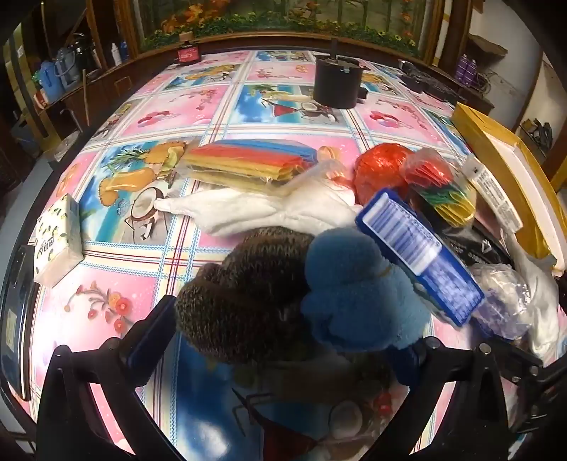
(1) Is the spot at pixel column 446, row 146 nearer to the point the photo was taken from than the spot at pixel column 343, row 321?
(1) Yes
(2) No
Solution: (2)
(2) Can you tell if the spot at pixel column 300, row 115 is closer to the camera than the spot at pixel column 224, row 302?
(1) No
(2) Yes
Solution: (1)
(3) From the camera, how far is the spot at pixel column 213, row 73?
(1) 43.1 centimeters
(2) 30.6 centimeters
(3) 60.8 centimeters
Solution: (2)
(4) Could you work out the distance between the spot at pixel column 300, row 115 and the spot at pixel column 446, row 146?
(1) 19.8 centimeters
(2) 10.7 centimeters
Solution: (1)
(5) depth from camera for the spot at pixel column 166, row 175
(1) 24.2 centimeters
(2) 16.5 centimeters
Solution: (2)
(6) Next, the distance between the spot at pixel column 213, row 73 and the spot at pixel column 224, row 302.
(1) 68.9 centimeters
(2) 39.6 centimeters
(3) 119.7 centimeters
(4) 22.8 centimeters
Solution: (2)
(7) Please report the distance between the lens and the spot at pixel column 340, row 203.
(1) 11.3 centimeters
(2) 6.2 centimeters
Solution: (1)
